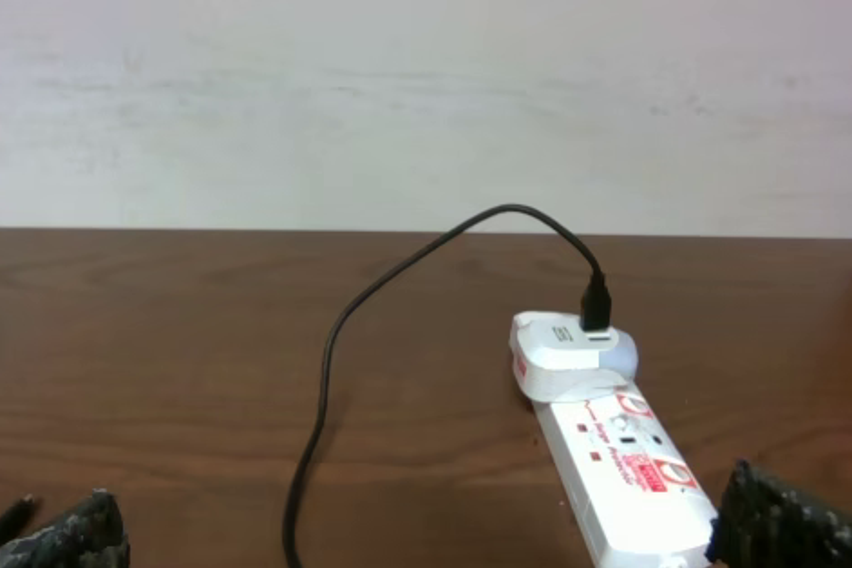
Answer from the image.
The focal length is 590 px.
<question>what is distance of the black plug @ (597,299) to the camera
Use cm. Answer in JSON.</question>
<answer>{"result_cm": 33.8}</answer>
